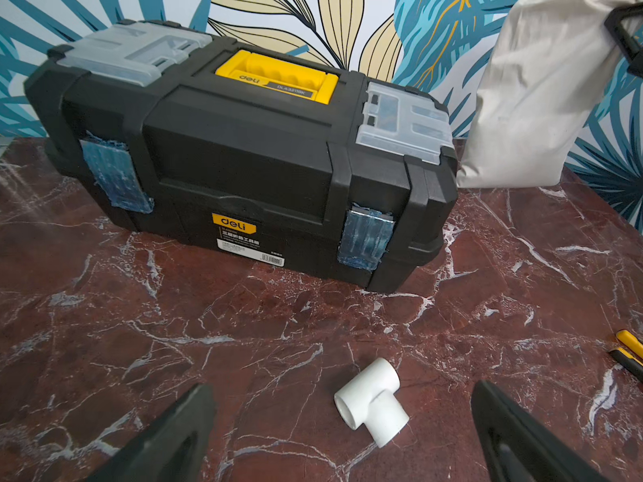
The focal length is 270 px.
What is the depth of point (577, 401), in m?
0.33
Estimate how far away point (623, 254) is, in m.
0.52
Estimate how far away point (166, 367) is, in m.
0.27
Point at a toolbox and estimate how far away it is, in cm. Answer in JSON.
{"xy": [242, 149], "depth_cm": 23.3}
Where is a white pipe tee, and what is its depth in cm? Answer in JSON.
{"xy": [367, 404], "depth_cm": 25.5}
